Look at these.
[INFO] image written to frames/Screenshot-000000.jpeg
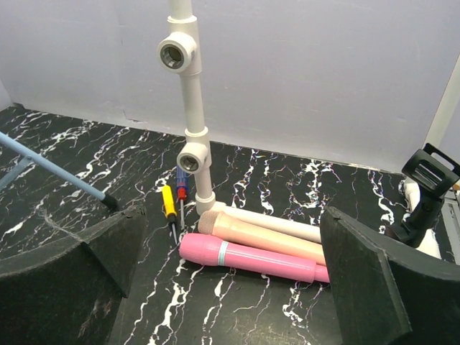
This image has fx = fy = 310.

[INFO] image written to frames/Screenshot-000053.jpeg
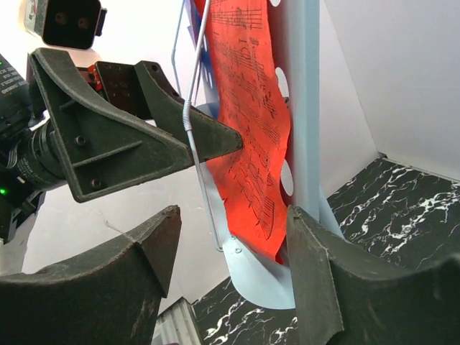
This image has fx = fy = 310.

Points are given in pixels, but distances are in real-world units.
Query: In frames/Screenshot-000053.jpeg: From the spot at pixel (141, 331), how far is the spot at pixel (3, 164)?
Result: Around 26.8 cm, point to point.
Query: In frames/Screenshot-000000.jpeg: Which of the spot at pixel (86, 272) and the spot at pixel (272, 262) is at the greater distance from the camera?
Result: The spot at pixel (272, 262) is deeper.
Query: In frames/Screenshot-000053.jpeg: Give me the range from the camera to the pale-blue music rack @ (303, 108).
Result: Close to 12.1 cm.
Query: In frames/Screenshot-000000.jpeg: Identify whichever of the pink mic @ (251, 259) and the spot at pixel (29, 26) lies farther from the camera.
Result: That's the spot at pixel (29, 26).
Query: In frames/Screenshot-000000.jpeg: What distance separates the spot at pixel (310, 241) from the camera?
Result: I'd estimate 49.6 cm.
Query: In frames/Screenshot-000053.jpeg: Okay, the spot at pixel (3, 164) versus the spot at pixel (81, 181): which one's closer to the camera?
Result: The spot at pixel (81, 181) is closer to the camera.
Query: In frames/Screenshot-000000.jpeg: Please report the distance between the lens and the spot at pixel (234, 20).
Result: Close to 61.1 cm.
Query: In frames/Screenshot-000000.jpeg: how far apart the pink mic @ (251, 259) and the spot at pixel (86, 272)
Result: Somewhere around 37.4 cm.
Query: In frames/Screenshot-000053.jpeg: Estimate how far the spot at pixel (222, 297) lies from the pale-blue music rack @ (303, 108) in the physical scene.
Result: Roughly 77.5 cm in a straight line.
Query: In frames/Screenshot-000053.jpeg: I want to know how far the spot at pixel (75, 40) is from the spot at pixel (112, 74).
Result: Close to 3.6 cm.
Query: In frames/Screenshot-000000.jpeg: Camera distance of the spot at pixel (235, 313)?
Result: The camera is 41.7 cm from the spot at pixel (235, 313).
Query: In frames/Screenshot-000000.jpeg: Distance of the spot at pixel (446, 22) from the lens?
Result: It's 49.8 cm away.
